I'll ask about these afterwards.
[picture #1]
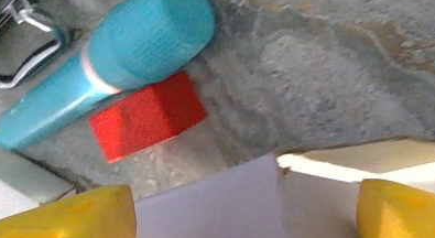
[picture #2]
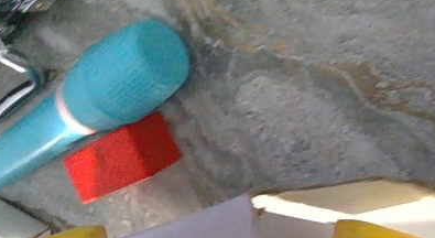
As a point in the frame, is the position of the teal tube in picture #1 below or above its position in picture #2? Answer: above
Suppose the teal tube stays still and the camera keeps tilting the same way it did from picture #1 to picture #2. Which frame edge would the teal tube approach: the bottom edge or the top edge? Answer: the bottom edge
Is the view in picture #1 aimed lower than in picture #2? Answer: yes
